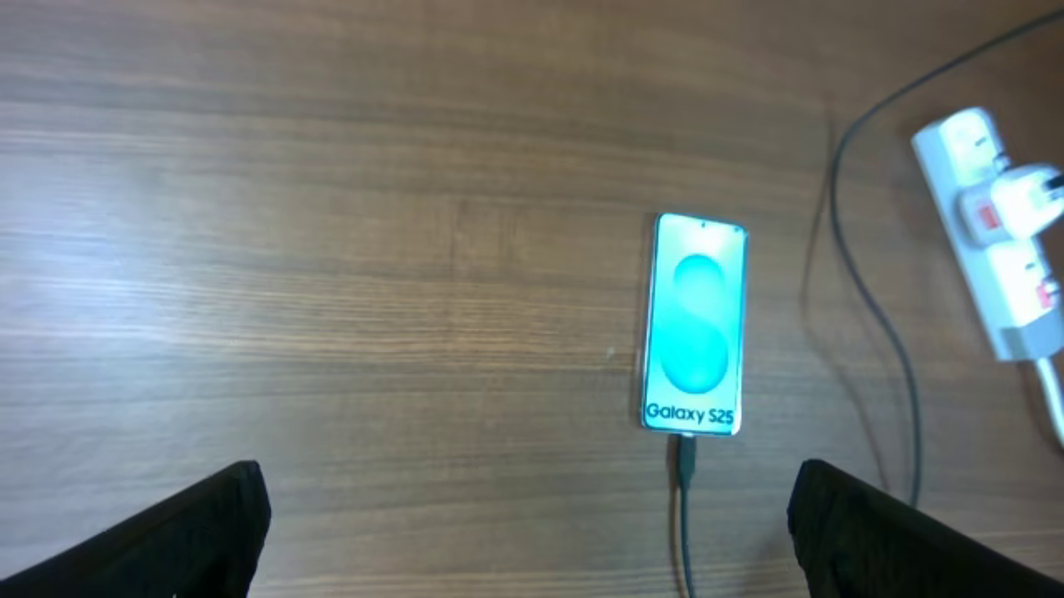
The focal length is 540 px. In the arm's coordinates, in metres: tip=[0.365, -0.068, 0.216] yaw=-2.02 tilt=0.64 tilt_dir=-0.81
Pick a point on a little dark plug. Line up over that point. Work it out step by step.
Little dark plug: at (682, 457)
Spot straight below the gripper: (430, 407)
Error right in the picture: about 0.166 m
Error up in the picture: about -0.033 m
Picture right, in the arm's axes = (cos(yaw), sin(yaw)) = (cos(-2.02), sin(-2.02)) = (-0.434, -0.901)
Picture up, in the arm's axes = (-sin(yaw), cos(yaw)) = (0.901, -0.434)
Move = error right * picture right + error up * picture up = 0.166 * (-0.434, -0.901) + (-0.033) * (0.901, -0.434) = (-0.102, -0.135) m
Goal = tip + move = (0.365, -0.068) + (-0.102, -0.135) = (0.263, -0.203) m
Distance to move = sqrt((-0.102)^2 + (-0.135)^2) = 0.169 m
Lined up to begin with (within 0.02 m)? 0.169 >= 0.02, so no
